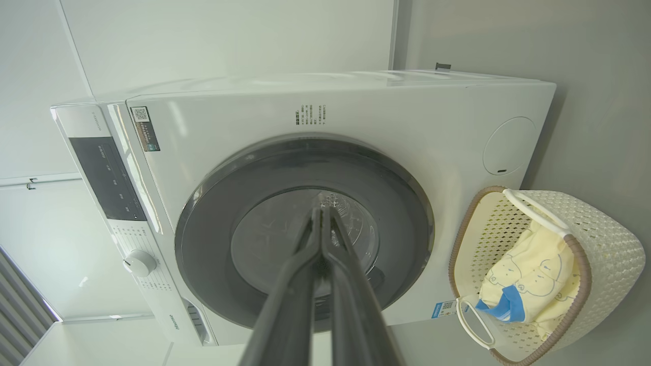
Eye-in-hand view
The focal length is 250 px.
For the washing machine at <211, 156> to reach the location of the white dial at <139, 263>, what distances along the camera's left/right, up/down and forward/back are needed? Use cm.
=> left 16.0, then down 18.3, then forward 6.2
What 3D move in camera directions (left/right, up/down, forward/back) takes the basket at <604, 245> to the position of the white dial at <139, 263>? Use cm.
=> left 68.8, then down 6.4, then forward 13.6
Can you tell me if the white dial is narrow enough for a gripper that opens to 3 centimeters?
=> No
